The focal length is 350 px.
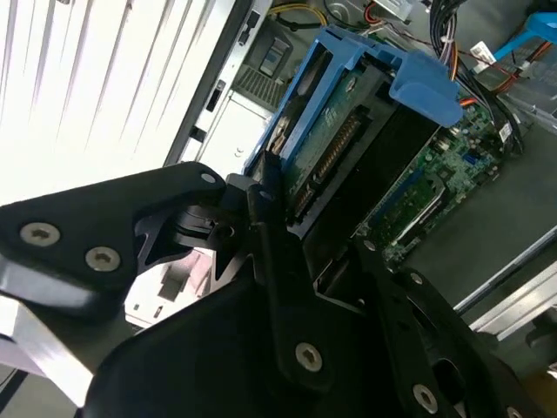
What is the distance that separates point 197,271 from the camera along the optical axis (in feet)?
1.909

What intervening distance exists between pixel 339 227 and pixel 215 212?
0.148 feet

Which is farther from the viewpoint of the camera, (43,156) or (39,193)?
(39,193)

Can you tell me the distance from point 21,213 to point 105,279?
23 millimetres

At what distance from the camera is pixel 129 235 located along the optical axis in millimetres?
75

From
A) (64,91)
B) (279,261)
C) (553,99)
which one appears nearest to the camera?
(279,261)

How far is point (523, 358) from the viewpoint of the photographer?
1899 mm

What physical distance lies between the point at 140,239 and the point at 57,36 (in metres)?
0.446

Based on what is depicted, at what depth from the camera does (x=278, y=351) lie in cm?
6.2

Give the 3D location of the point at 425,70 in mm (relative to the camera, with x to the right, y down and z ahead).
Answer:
(43, -40, 99)

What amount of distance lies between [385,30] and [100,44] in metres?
0.334

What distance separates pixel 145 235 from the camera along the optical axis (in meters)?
0.093

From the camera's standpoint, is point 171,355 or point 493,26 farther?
point 493,26

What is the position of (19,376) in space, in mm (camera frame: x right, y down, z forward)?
(-974, 641, 1293)

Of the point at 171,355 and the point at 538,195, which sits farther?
the point at 538,195

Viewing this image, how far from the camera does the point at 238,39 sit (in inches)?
9.67

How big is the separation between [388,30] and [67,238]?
15.76 inches

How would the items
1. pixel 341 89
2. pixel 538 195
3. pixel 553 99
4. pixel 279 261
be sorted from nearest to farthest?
pixel 279 261 → pixel 341 89 → pixel 553 99 → pixel 538 195

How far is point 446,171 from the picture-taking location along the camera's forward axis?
0.450m

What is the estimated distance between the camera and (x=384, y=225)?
1.504 ft

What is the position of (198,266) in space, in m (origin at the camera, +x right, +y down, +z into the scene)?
(-0.130, 0.098, 0.576)

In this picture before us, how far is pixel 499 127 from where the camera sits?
347mm

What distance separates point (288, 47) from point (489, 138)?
0.992 ft
